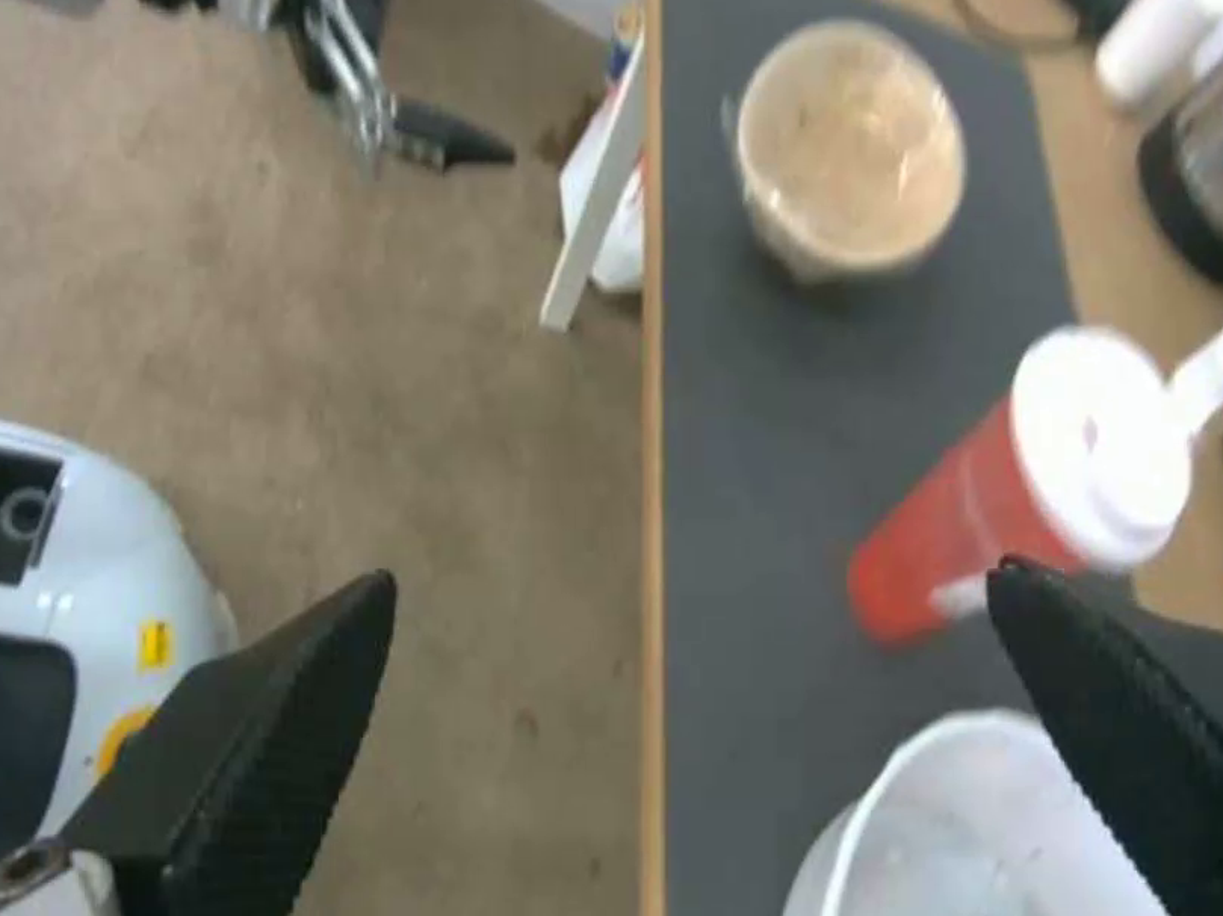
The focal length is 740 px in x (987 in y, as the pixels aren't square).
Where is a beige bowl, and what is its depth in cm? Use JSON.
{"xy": [848, 145], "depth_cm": 57.3}
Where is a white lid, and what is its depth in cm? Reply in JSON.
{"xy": [1108, 445], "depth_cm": 32.3}
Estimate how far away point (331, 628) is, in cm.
10.3
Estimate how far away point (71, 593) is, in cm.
81.8
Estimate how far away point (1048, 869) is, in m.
0.433
